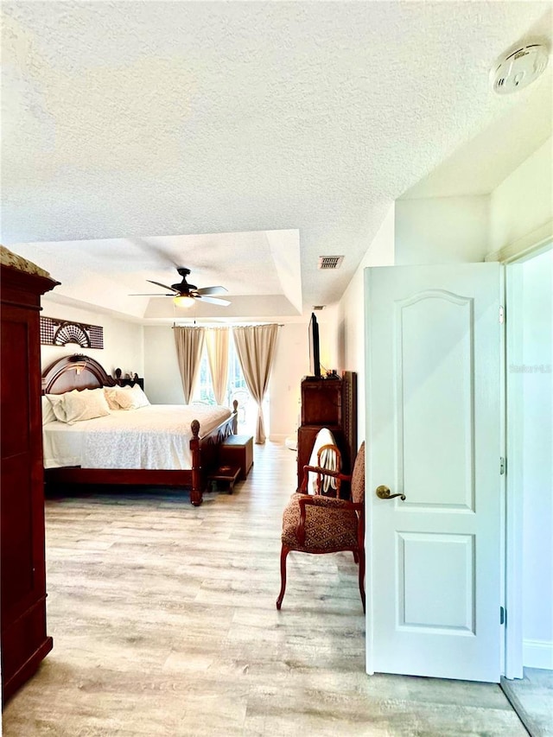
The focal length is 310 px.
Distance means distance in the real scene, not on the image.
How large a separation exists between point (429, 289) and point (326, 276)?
1.70 metres

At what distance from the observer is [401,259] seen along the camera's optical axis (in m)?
1.68

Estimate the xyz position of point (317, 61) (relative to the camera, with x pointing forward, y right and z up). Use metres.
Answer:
(0.88, 0.12, 0.87)

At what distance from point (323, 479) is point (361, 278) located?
1.77m

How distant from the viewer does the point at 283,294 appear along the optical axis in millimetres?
5520

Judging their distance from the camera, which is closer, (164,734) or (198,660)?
(164,734)

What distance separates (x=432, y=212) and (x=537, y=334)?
82 centimetres

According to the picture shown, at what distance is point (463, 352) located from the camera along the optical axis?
1.50m

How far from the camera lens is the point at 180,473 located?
3.60 metres

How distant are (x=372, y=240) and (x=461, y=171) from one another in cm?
76

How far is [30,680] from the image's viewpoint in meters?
1.55

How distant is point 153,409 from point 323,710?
14.2 ft

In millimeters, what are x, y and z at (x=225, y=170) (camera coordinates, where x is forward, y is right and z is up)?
(1386, -226, 886)

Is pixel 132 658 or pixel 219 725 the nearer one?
pixel 219 725

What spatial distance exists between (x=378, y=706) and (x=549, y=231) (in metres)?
2.19

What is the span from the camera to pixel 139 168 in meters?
1.37

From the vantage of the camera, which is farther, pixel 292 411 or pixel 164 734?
pixel 292 411

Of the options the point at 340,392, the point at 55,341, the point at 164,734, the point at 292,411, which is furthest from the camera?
the point at 292,411

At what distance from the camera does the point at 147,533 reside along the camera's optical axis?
294 cm

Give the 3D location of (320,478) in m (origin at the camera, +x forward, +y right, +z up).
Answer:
(2.67, 0.38, -0.95)

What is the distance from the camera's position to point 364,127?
3.71 ft

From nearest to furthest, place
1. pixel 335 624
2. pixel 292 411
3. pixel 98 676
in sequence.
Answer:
1. pixel 98 676
2. pixel 335 624
3. pixel 292 411

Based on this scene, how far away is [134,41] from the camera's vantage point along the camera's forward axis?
0.83m
